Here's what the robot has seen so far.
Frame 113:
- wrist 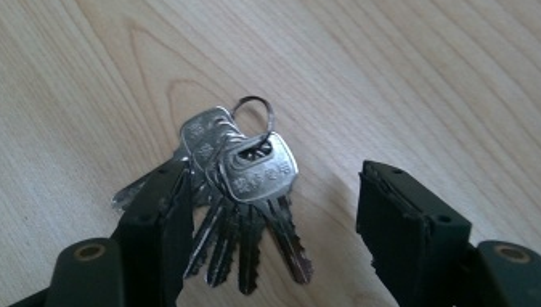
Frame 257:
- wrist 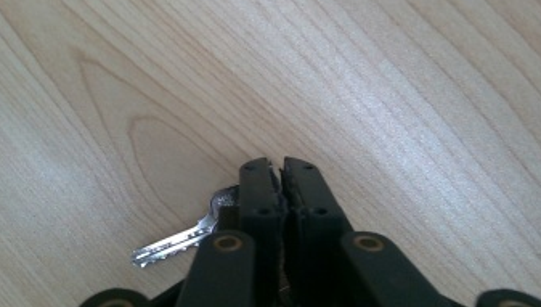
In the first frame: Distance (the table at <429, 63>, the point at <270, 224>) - 8.1 cm
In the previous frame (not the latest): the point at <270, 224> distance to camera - 11.9 cm
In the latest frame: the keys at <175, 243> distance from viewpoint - 12.0 cm
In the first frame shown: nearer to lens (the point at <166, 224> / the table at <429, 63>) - the point at <166, 224>
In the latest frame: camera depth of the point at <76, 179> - 12.0 cm
